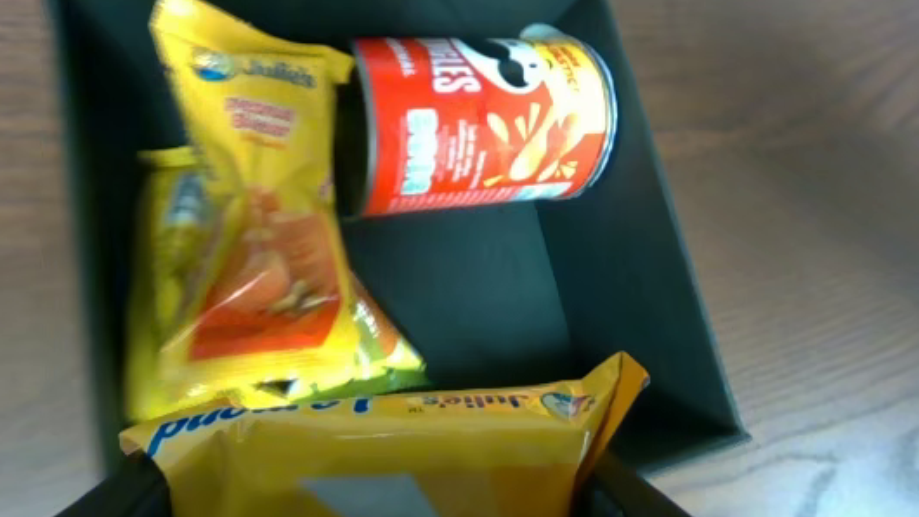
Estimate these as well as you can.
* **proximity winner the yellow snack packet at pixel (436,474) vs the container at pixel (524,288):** the yellow snack packet
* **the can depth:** 8 in
